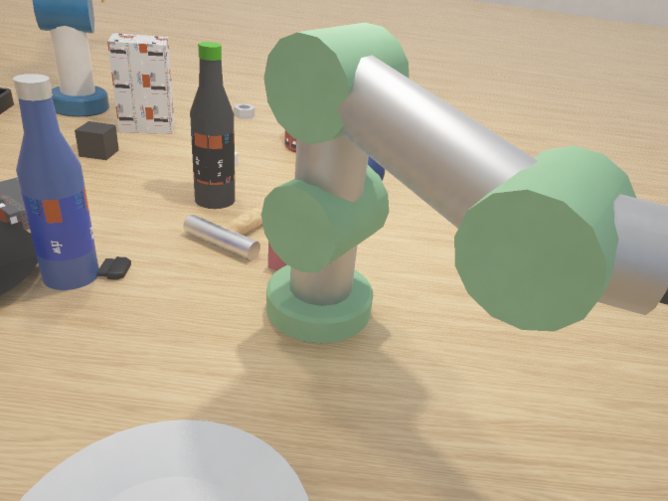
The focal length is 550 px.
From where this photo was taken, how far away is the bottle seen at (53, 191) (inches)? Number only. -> 23.1
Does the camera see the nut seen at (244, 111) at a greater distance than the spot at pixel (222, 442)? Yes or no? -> yes
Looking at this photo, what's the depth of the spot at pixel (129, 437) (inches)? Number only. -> 18.4
